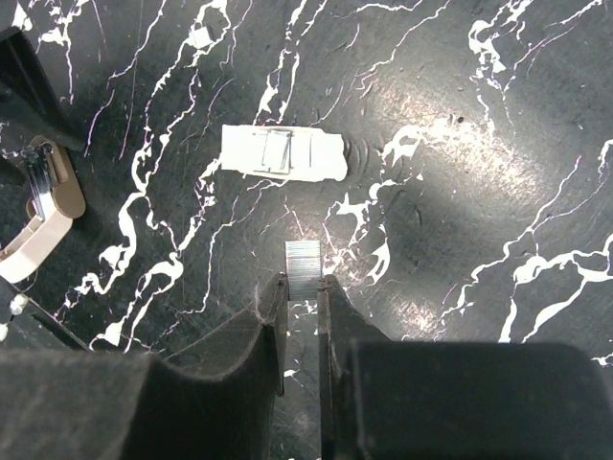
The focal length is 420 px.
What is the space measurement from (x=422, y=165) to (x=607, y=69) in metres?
0.109

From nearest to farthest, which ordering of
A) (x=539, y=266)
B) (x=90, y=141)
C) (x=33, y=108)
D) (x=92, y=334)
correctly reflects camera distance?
(x=539, y=266)
(x=33, y=108)
(x=90, y=141)
(x=92, y=334)

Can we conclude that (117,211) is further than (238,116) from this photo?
Yes

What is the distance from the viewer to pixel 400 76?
9.66 inches

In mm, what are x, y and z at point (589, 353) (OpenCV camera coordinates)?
(169, 73, 238)

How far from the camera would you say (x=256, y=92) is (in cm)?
27.0

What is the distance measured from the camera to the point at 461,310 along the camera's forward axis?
25.4cm

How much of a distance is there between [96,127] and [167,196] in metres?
0.074

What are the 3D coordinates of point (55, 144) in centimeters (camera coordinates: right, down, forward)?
(-18.1, -6.2, 30.6)

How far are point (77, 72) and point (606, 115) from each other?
343mm

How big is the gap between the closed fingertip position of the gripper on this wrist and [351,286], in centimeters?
12.7

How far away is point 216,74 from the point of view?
27.6cm

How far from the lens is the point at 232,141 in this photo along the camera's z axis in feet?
0.882

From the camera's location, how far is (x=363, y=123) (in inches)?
10.03

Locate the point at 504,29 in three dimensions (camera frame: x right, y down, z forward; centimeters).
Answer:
(11.1, -11.3, 22.8)

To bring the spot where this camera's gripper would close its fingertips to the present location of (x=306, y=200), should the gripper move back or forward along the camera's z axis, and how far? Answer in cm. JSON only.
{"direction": "forward", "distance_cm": 12.2}

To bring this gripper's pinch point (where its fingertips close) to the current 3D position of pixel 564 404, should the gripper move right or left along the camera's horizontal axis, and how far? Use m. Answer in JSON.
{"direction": "right", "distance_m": 0.021}

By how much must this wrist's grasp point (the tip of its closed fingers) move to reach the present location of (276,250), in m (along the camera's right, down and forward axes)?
(-0.019, -0.005, 0.132)

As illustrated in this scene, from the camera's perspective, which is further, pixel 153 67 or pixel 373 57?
pixel 153 67

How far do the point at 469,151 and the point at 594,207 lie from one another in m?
0.076

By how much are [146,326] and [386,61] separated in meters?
0.252

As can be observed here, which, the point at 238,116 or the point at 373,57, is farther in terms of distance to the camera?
the point at 238,116

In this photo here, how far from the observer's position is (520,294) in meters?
0.244

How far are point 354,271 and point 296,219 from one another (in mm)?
51

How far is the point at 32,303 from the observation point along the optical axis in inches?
13.72

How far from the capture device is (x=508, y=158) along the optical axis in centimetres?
23.6

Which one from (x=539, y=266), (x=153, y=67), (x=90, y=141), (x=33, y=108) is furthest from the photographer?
(x=90, y=141)
